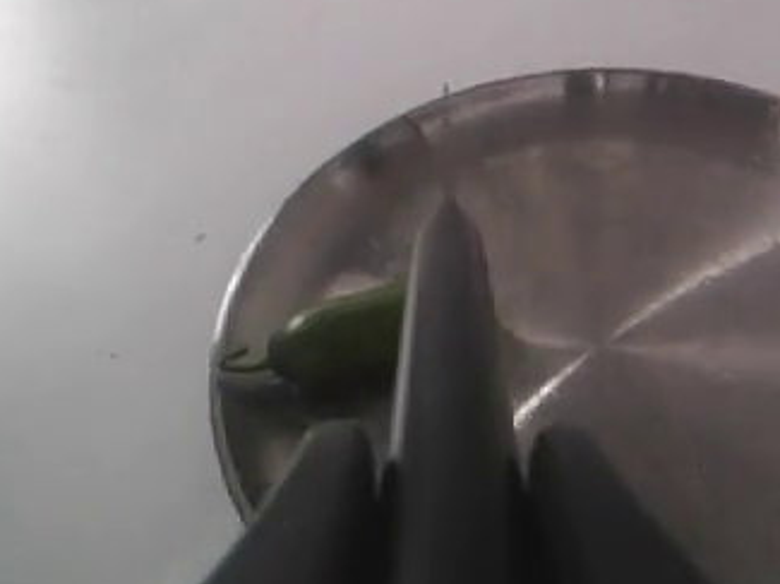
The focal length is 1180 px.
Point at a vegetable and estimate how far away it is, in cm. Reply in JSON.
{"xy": [337, 347], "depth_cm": 38.5}
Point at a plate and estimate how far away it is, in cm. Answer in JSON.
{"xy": [738, 294], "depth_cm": 40.1}
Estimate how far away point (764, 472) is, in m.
0.354
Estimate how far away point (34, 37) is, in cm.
57.2
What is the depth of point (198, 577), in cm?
35.6
